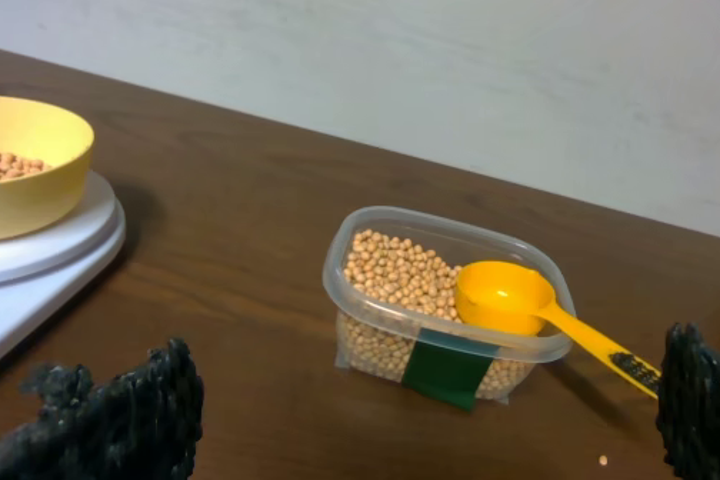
Measured sideways from the fingers, the position of the bowl at pixel x=29, y=129 is 11in left.
Taken left-right from the claw, the yellow scoop is located 2in right.
Measured along the approach axis, the fingertips are short of the yellow scoop by 8in.
The forward distance from the fingertips along the gripper's axis to the bowl at pixel x=29, y=129 is 9in.
